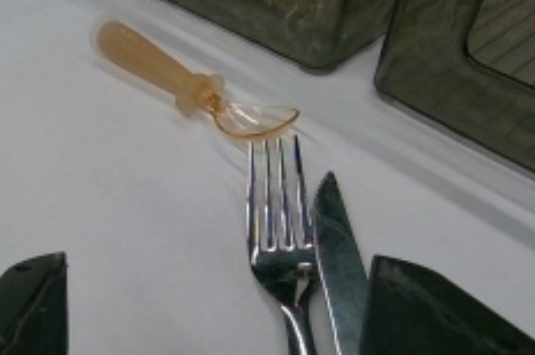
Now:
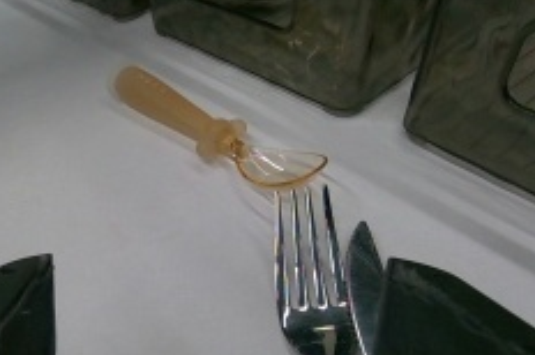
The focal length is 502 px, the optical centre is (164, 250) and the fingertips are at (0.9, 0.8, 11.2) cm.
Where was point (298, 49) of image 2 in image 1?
[277, 8]
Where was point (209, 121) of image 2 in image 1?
[188, 75]
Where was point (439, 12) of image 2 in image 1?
out of view
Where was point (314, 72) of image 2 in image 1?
[292, 31]
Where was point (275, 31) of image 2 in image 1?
out of view
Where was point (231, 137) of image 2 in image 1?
[209, 91]
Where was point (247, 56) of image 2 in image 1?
[229, 15]
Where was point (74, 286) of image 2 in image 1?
[58, 231]
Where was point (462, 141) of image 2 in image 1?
[427, 100]
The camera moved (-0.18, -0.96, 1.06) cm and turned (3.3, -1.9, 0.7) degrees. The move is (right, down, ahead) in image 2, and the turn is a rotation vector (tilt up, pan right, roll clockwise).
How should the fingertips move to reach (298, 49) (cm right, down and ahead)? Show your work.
In image 1: (277, 8)
Lens distortion: small
With the camera's turn undone = (277, 8) rotated by (-3.3, 1.9, -0.7) degrees = (289, 40)
Parallax in x = 289 - 298 = -9 px, too small to triangulate
Depth by eye: about 22.6 cm
Right of the camera = (x - centre x) * depth / focal length = (298 - 164) * 22.6 / 502 = 6.0 cm
Down from the camera = (y - centre y) * depth / focal length = (49 - 250) * 22.6 / 502 = -9.0 cm
From the fingertips = (right, down, depth) - fingertips = (6.0, -9.0, 22.6) - (0.9, 0.8, 11.2) = (5.1, -9.8, 11.4) cm
Between the fingers? no
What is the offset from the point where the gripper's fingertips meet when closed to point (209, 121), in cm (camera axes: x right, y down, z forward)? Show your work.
In image 1: (188, 75)
Lens distortion: small
With the camera's turn undone = (188, 75) rotated by (-3.3, 1.9, -0.7) degrees = (202, 106)
Parallax in y = 106 - 121 = -15 px
Pixels from centre = 106 - 250 = -144 px
Depth = (focal length * move down - pixels from centre * move ahead) / parallax = (502 * (-0.96) - (-144) * 1.06) / (-15) = (-481.92 - (-152.64)) / (-15) = -329.28 / (-15) = 22.0 cm
Right of the camera = (x - centre x) * depth / focal length = (209 - 164) * 22.0 / 502 = 2.0 cm
Down from the camera = (y - centre y) * depth / focal length = (121 - 250) * 22.0 / 502 = -5.7 cm
From the fingertips = (right, down, depth) - fingertips = (2.0, -5.7, 22.0) - (0.9, 0.8, 11.2) = (1.1, -6.5, 10.8) cm
Between the fingers? no
